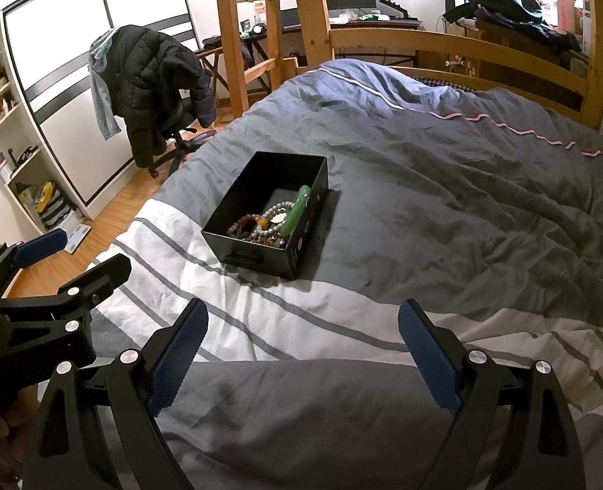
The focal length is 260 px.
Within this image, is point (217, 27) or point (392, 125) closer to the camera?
point (392, 125)

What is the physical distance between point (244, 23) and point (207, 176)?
2123 millimetres

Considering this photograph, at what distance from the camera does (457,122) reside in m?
0.466

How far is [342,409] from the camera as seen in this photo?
0.168m

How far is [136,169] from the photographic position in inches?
71.82

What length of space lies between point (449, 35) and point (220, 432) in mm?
1039

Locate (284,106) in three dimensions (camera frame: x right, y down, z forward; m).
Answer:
(-0.039, -0.298, 0.510)

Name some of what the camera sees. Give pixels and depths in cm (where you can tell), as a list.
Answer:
- pale bead bracelet [277, 210]
- black open box [236, 214]: 38.2 cm
- green bangle [298, 210]

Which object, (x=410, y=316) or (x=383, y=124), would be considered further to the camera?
(x=383, y=124)

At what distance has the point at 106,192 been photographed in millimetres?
1616

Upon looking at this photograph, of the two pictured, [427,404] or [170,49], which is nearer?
[427,404]

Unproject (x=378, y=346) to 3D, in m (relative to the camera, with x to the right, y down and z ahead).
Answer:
(0.079, 0.105, 0.249)

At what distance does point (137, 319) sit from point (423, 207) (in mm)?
428

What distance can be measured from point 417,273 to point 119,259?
0.303 meters

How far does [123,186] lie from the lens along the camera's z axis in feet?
5.738

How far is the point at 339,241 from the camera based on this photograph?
1.142 ft

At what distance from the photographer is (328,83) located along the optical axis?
53.6 centimetres

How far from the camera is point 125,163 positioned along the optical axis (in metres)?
1.757
